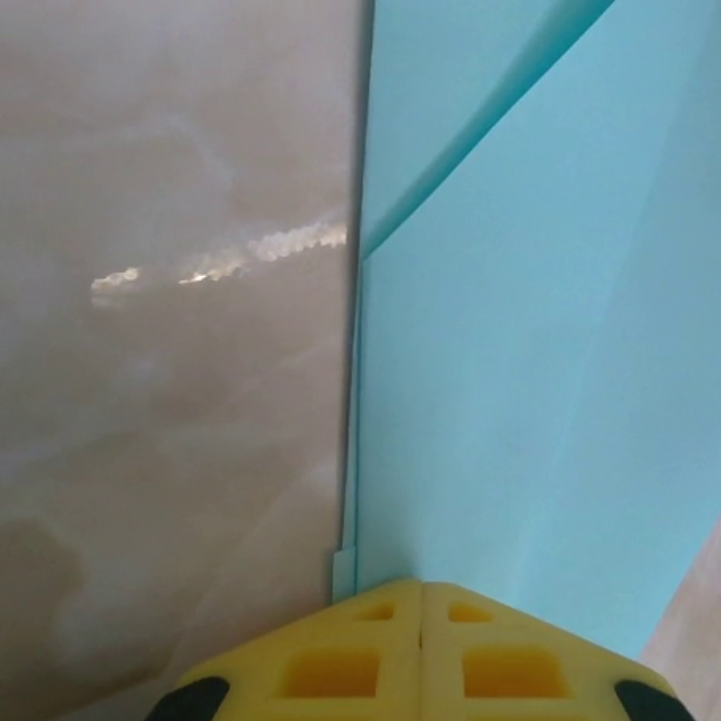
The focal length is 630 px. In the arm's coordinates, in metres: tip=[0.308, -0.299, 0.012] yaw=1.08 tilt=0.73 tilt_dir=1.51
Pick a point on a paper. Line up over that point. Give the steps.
Paper: pixel (553, 398)
Where the gripper would land: (414, 608)
Error right in the picture ≈ 0.029 m
Error up in the picture ≈ 0.030 m
Picture right, in the arm's axes = (cos(yaw), sin(yaw)) = (cos(1.08), sin(1.08)) = (0.471, 0.882)
Picture up, in the arm's axes = (-sin(yaw), cos(yaw)) = (-0.882, 0.471)
Move = error right * picture right + error up * picture up = 0.029 * (0.471, 0.882) + 0.030 * (-0.882, 0.471) = (-0.013, 0.040) m
New position = tip + move = (0.308, -0.299) + (-0.013, 0.040) = (0.295, -0.259) m
Distance to move = sqrt((-0.013)^2 + 0.040^2) = 0.042 m
Already lined up (within 0.02 m)? 0.042 >= 0.02, so no
